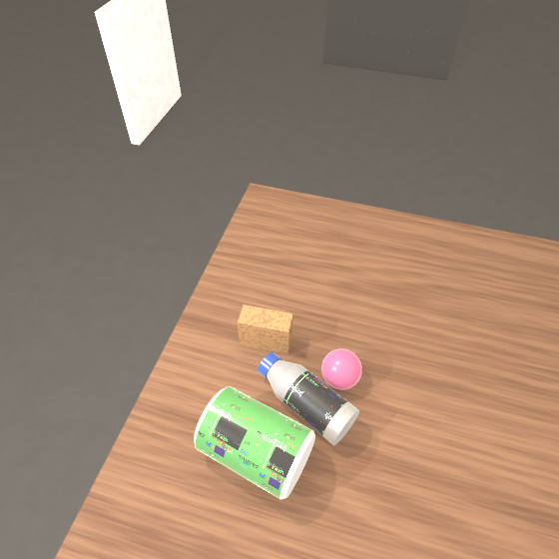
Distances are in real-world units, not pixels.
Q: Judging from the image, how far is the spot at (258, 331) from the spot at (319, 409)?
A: approx. 12 centimetres
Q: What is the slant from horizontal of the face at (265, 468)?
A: approx. 46 deg
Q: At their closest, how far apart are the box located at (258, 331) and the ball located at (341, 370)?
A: approx. 5 centimetres
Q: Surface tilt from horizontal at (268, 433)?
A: approx. 2 deg
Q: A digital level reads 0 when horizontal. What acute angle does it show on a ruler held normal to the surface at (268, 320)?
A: approx. 90 deg
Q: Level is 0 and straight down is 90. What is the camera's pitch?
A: approx. 50 deg
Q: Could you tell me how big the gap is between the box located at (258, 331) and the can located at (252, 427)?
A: approx. 8 centimetres
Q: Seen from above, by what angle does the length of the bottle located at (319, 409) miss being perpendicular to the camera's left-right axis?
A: approx. 49 deg
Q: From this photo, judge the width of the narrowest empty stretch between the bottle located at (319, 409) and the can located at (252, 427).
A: approx. 1 centimetre
